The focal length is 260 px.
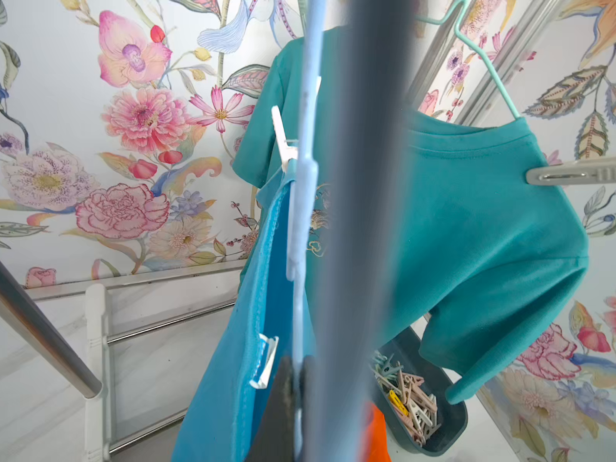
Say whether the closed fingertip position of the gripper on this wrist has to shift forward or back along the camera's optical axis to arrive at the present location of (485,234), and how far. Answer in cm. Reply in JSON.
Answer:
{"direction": "forward", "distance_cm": 15.6}

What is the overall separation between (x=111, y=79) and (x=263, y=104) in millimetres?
211

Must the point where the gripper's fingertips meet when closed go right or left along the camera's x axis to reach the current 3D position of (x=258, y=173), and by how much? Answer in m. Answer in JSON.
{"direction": "left", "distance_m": 0.082}

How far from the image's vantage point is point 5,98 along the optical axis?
0.316 meters

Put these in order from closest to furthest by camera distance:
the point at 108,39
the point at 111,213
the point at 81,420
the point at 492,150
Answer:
the point at 492,150 → the point at 108,39 → the point at 81,420 → the point at 111,213

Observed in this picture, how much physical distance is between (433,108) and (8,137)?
0.779m

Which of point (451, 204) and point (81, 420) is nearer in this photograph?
point (451, 204)

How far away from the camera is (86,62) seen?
0.325 metres

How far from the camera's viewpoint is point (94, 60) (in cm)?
32.6

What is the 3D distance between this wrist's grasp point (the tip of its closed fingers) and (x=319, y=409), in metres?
0.029

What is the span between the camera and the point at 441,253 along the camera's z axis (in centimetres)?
28.7

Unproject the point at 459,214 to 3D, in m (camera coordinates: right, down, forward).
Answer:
(0.151, -0.016, 0.264)

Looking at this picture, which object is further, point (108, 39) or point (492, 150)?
point (108, 39)

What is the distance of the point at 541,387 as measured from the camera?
58.7cm

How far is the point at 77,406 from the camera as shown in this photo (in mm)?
408

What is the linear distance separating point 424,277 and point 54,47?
0.518 meters

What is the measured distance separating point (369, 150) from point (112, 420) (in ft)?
1.767

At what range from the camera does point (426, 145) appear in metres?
0.262

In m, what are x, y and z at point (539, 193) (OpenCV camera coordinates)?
(0.193, -0.029, 0.222)

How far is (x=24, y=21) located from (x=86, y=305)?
17.49 inches

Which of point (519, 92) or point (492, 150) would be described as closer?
point (492, 150)

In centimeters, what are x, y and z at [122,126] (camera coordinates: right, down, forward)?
(-29.1, -15.3, 39.3)

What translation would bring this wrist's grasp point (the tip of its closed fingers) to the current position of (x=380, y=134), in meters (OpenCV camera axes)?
(0.015, -0.063, -0.053)

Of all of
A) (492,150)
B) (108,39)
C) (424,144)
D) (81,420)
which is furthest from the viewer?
(81,420)

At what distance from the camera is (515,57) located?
1.829 ft

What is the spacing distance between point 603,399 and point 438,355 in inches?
17.22

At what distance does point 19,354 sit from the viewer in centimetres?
42.6
